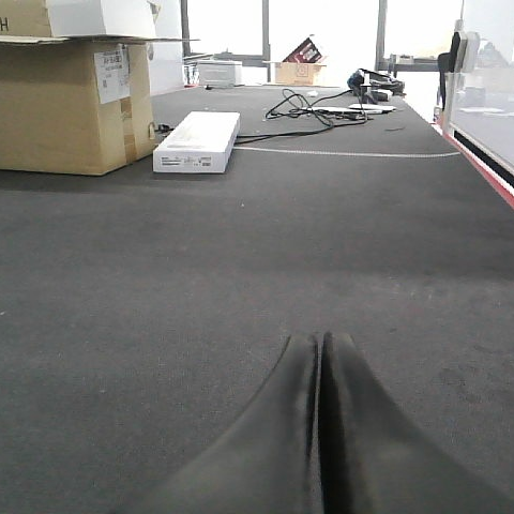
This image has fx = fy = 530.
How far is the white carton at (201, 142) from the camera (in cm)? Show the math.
Actual span ≈ 14.6 cm
Edge pixels: (163, 142), (233, 142)
Span in the image = 233 − 163 = 70 px
Distance from the camera = focal length × actual span / span in the image = 530 × 14.6 / 70 = 110.5 cm
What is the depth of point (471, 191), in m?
0.983
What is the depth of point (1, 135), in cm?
98.9
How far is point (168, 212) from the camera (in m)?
0.814
